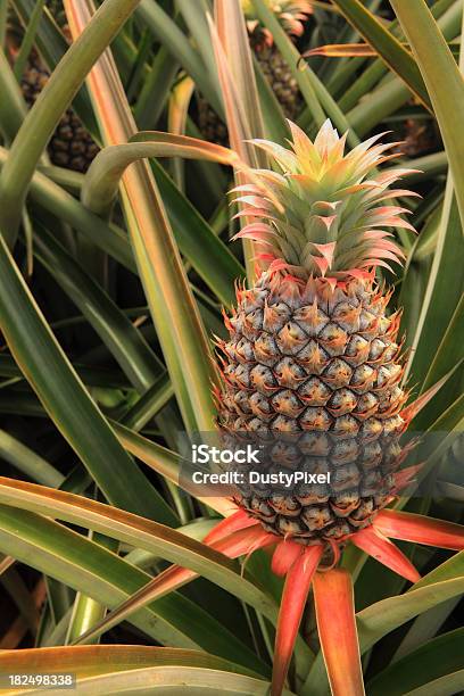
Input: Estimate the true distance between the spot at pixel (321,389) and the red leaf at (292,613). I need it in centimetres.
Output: 14.5 centimeters.
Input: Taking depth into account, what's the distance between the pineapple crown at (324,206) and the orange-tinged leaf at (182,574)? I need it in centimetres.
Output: 25.9 centimeters.
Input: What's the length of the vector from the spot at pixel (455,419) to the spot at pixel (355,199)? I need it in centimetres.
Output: 17.9 centimeters.
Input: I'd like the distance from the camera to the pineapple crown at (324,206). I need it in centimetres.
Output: 74.2 centimeters.
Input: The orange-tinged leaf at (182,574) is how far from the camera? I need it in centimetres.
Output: 79.0 centimeters.
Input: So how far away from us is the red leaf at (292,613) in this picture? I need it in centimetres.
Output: 76.5 centimeters.
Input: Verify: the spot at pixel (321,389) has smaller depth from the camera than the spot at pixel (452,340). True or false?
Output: True.
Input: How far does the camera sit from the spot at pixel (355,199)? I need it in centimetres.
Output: 77.1 centimeters.
